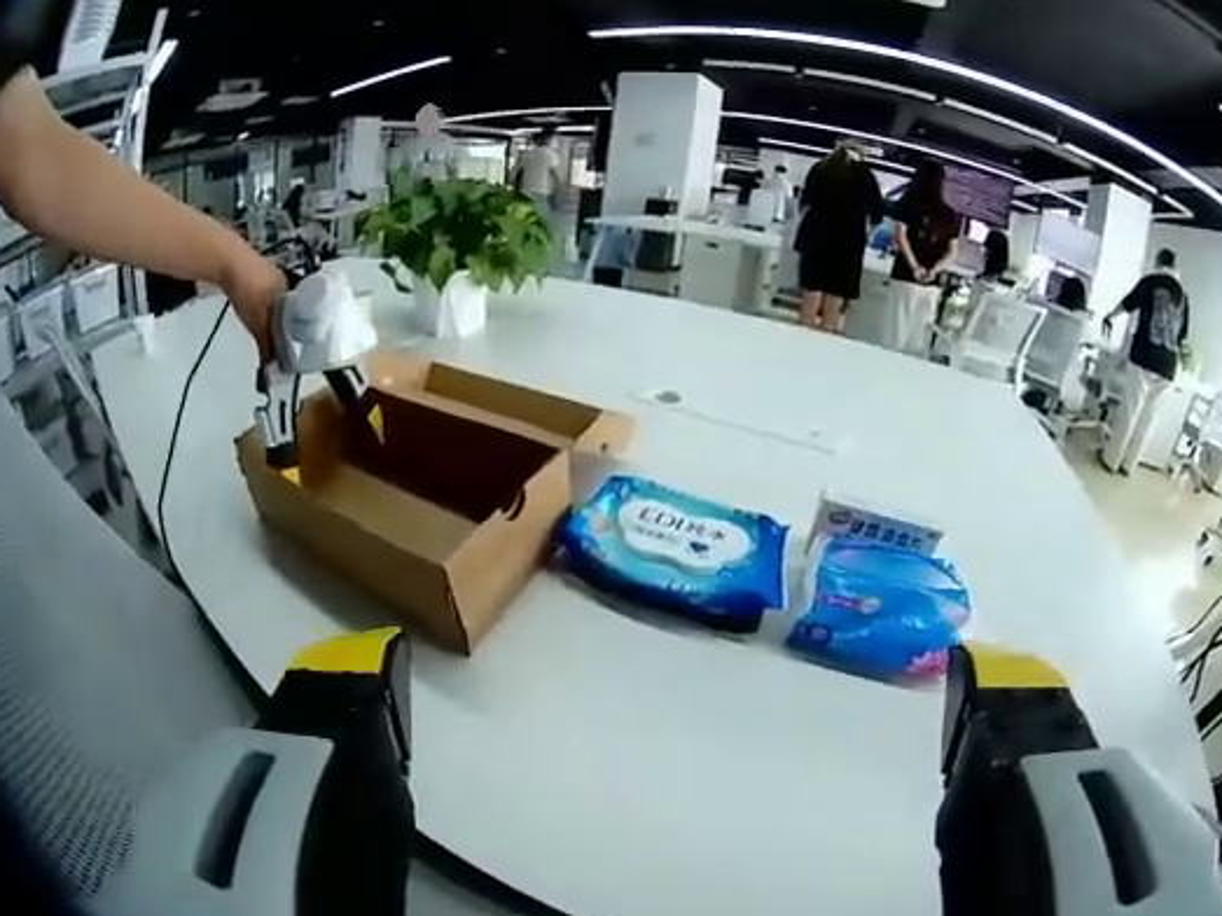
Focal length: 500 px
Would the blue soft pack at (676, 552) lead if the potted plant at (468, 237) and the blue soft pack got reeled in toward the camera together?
yes
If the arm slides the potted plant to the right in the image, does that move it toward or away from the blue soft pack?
toward
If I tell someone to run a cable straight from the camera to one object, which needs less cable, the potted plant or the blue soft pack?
the blue soft pack
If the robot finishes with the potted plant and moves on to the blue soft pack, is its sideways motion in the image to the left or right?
right
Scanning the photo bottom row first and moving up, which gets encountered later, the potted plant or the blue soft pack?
the potted plant
